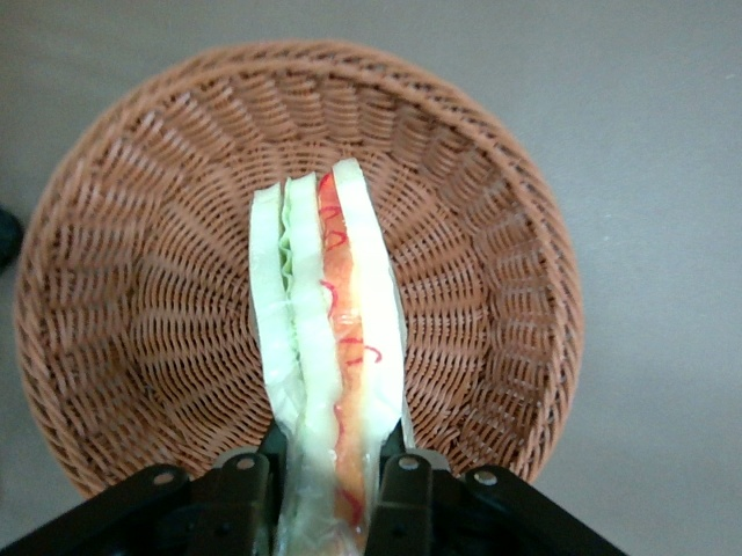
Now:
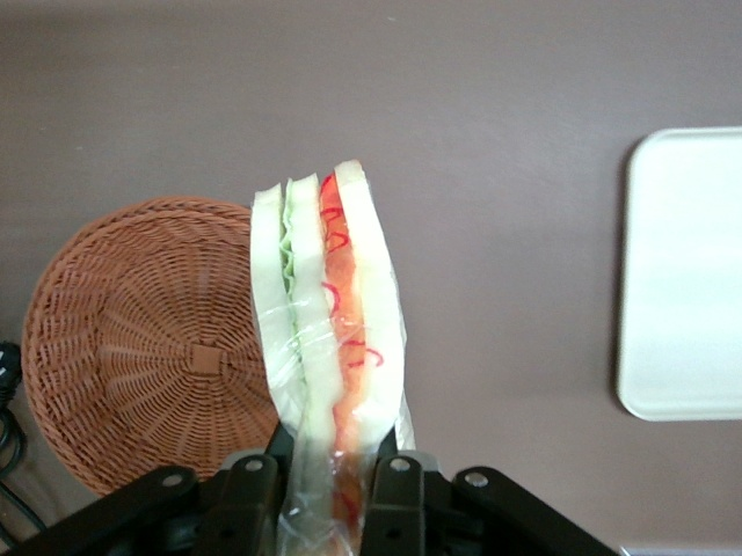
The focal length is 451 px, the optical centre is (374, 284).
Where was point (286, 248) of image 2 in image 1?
moved
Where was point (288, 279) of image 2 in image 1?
moved
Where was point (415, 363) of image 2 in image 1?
[587, 411]
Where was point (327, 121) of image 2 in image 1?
[586, 35]
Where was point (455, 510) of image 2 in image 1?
on the gripper
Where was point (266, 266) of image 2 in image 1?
moved
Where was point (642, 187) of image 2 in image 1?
out of view
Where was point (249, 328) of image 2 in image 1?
hidden
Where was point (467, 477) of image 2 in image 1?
on the gripper
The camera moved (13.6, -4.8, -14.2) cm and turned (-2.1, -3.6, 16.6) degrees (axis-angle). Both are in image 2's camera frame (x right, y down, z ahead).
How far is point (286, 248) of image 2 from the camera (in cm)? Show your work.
Match in image 1: it moved, so can't triangulate
Depth ≈ 16.8 cm
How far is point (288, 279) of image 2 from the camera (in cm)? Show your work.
Match in image 1: it moved, so can't triangulate
Depth ≈ 15.9 cm
